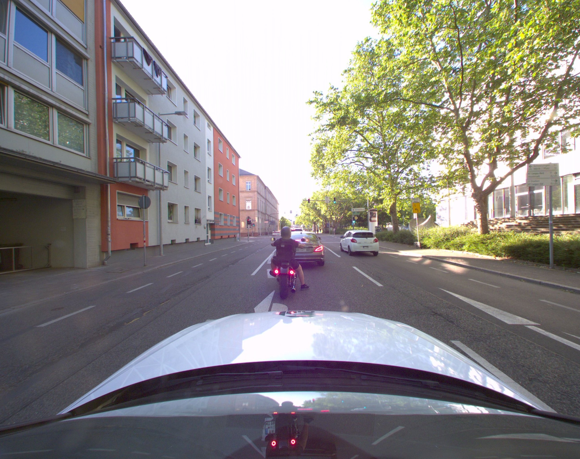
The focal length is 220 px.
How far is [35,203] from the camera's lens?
9.19 meters

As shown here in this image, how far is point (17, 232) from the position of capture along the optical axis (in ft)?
30.3

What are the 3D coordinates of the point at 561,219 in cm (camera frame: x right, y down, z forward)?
(1719, -53, 1393)

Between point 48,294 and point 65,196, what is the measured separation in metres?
5.06

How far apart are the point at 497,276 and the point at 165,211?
54.7 feet

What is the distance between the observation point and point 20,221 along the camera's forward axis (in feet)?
30.2

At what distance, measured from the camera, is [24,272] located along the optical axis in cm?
817

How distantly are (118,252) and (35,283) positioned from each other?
3.89 meters

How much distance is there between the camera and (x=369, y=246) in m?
11.6

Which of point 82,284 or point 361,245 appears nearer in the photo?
point 82,284

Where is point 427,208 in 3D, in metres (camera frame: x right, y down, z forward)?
(33.36, -4.88, 54.34)

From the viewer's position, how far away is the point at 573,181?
17220mm

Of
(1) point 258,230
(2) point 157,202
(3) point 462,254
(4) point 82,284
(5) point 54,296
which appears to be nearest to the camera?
(5) point 54,296

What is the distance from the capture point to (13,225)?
30.2 feet

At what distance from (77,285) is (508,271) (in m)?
13.7

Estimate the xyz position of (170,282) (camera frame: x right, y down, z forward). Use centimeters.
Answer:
(-391, 169, 685)

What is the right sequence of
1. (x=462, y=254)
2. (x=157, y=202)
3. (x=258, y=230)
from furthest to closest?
(x=258, y=230), (x=157, y=202), (x=462, y=254)

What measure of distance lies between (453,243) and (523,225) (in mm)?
8419

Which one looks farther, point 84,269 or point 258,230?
point 258,230

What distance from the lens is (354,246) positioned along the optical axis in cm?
1163

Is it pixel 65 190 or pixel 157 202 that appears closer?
pixel 65 190

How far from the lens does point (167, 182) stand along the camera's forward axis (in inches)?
494

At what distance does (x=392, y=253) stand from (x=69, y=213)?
1616 cm
